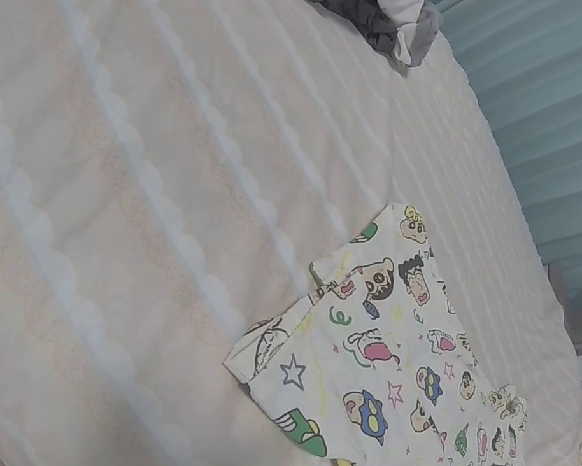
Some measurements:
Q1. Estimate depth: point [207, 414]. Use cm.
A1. It's about 18.1 centimeters away.

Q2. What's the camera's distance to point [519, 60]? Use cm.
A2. The camera is 118.7 centimeters from point [519, 60].

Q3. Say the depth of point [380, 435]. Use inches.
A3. I'd estimate 9.1 inches.

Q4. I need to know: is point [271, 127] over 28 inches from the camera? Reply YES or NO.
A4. NO

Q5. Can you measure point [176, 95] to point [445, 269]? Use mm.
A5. It comes to 411 millimeters.

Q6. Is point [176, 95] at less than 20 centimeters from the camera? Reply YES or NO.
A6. NO

